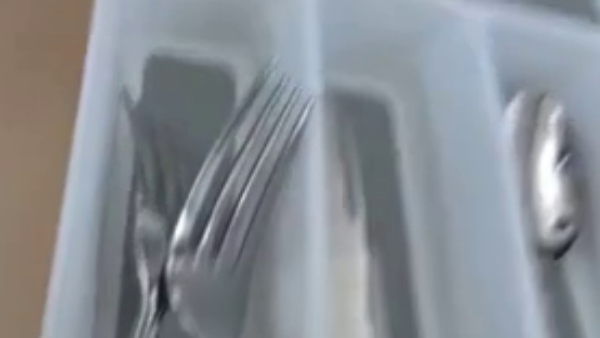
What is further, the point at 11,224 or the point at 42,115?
the point at 42,115

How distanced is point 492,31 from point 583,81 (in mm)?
41

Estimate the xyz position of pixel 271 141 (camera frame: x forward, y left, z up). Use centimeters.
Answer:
(19.2, 0.8, 0.7)

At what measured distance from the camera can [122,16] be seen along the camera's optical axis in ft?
0.654

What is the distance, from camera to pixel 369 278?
8.47 inches

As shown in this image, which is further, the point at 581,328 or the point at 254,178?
the point at 581,328

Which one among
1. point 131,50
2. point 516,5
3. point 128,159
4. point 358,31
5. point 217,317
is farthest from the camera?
point 516,5

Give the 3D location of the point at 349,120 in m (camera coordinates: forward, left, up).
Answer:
(0.254, -0.017, 0.016)

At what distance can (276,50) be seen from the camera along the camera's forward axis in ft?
0.759

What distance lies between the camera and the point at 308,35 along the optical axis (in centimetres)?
21.3

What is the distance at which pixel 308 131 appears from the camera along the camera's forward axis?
19.2 cm

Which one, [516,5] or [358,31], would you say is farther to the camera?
[516,5]

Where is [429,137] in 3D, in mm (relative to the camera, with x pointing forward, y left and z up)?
(249, -44, 10)

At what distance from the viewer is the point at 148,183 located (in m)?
0.205

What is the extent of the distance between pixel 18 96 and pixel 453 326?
0.153 metres

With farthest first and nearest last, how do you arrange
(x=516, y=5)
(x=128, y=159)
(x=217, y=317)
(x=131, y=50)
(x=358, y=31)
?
(x=516, y=5)
(x=358, y=31)
(x=131, y=50)
(x=128, y=159)
(x=217, y=317)

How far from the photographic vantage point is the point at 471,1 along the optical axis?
0.250 m

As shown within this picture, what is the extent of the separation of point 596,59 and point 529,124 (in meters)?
0.038

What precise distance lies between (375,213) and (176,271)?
80mm

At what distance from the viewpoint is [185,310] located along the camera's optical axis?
172mm

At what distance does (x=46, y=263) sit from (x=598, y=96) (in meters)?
0.197

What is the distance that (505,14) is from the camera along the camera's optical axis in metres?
0.253
